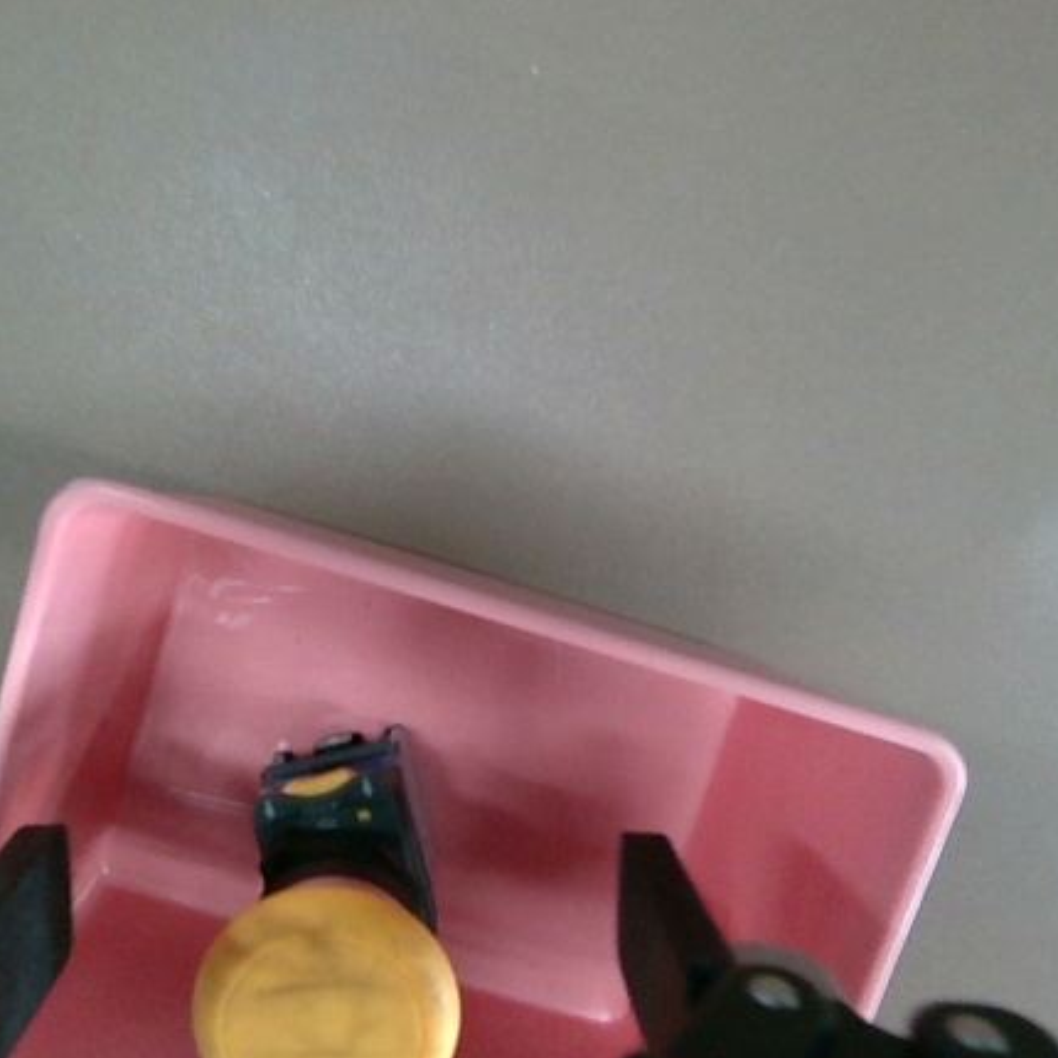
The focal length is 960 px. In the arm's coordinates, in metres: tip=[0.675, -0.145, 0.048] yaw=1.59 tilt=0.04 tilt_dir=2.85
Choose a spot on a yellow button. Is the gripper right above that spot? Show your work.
Yellow button: at (326, 997)
Spot straight below the gripper: (354, 857)
Offset right in the picture ~ -0.002 m
Offset up in the picture ~ -0.008 m
Picture right, in the arm's axes = (cos(yaw), sin(yaw)) = (cos(1.59), sin(1.59)) = (-0.019, 1.000)
Picture up, in the arm's axes = (-sin(yaw), cos(yaw)) = (-1.000, -0.019)
Move = offset right * picture right + offset up * picture up = -0.002 * (-0.019, 1.000) + (-0.008) * (-1.000, -0.019) = (0.008, -0.002) m
New position = tip + move = (0.675, -0.145) + (0.008, -0.002) = (0.683, -0.147) m
Distance to move = sqrt(0.008**2 + (-0.002)**2) = 0.008 m
Lined up (within 0.02 m)? 0.008 < 0.02, so yes
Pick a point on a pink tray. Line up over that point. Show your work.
Pink tray: at (485, 604)
Spot straight below the gripper: (354, 857)
Offset right in the picture ~ 0.022 m
Offset up in the picture ~ 0.046 m
Picture right, in the arm's axes = (cos(yaw), sin(yaw)) = (cos(1.59), sin(1.59)) = (-0.019, 1.000)
Picture up, in the arm's axes = (-sin(yaw), cos(yaw)) = (-1.000, -0.019)
Move = offset right * picture right + offset up * picture up = 0.022 * (-0.019, 1.000) + 0.046 * (-1.000, -0.019) = (-0.046, 0.021) m
New position = tip + move = (0.675, -0.145) + (-0.046, 0.021) = (0.629, -0.124) m
Distance to move = sqrt((-0.046)**2 + 0.021**2) = 0.051 m
Lined up before the move (within 0.02 m)? 0.051 >= 0.02, so no
